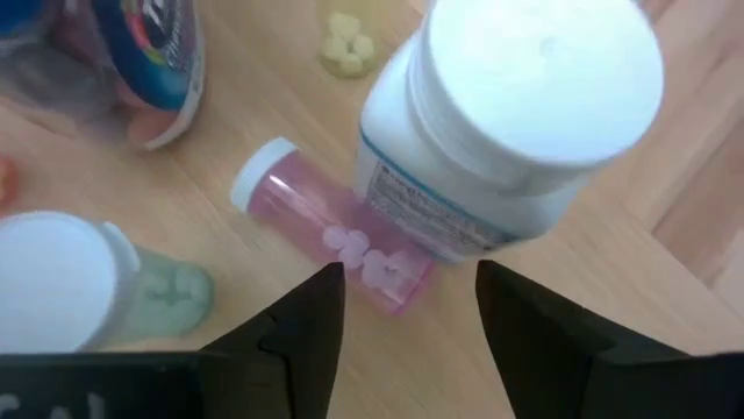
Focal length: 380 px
<question>aim check on the yellowish bottle at (340, 27), tolerance 2 inches</question>
<answer>no</answer>
<question>Looking at the fingertips, which is closer: the white-capped bottle at (515, 97) or the label at (458, 236)?</question>
<answer>the label</answer>
<question>In the camera on the hand, the pink bottle at (285, 192) is how much up or down from the gripper center line? No need to be exact. Say it as you would aloud.</question>
<answer>up by one inch</answer>
<question>Along the gripper's forward direction, how far do the fingertips have left to the yellowish bottle at (340, 27)? No need to be exact. Say it as you would aloud.</question>
<answer>two inches</answer>
